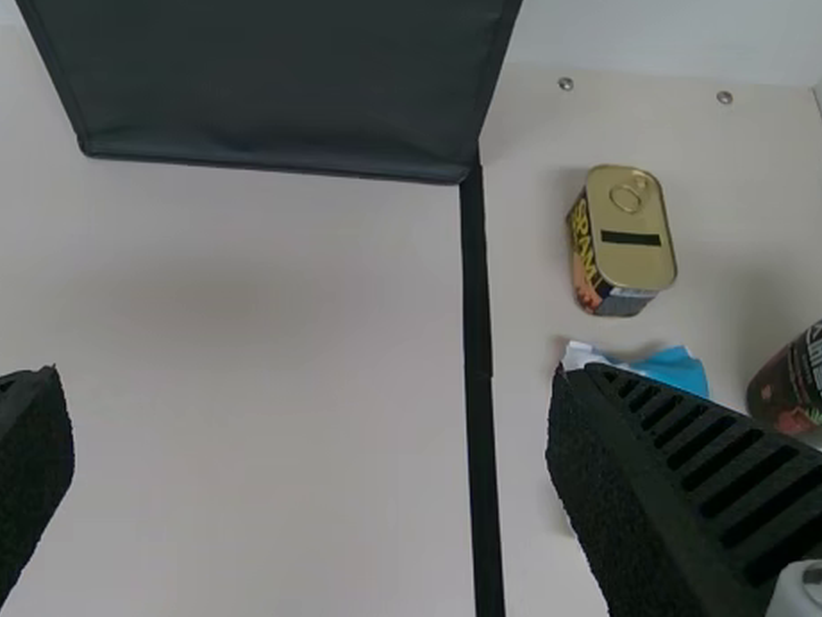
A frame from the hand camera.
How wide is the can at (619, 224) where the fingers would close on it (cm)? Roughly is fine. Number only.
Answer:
6
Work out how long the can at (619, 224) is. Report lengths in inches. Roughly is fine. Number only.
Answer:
4
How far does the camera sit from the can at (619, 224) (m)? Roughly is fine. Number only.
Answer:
0.48
